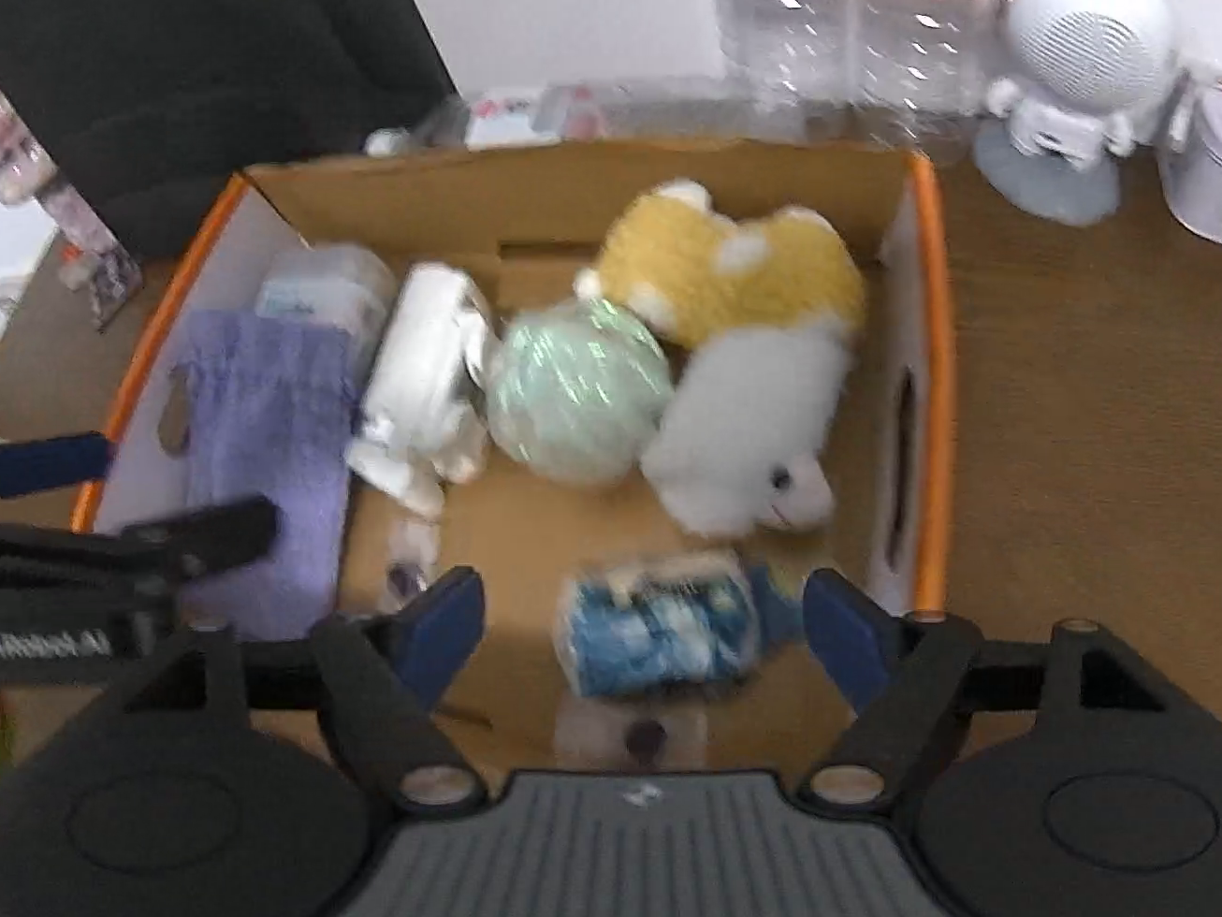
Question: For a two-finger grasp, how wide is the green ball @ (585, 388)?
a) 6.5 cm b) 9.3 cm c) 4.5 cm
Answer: a

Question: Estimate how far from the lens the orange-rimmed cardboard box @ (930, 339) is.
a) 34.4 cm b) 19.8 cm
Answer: b

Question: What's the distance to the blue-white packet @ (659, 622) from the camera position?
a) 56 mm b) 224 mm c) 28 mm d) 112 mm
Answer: b

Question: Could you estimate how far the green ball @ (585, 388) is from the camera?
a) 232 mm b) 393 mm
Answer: a

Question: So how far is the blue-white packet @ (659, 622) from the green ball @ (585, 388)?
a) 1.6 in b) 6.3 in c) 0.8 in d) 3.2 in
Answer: d

